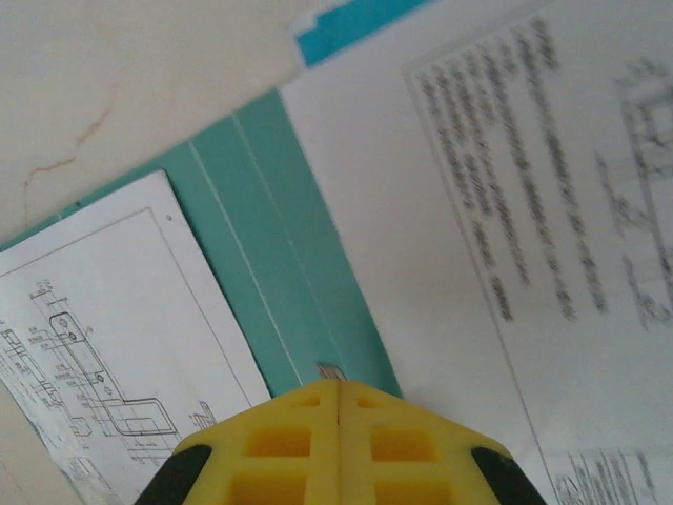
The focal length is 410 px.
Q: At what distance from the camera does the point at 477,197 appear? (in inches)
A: 3.8 in.
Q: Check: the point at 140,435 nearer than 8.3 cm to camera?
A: No.
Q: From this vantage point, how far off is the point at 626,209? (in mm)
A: 84 mm.
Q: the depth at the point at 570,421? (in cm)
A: 10.6 cm.
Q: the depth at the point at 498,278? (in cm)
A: 10.0 cm.
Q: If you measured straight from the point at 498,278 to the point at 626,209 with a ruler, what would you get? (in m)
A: 0.030 m.
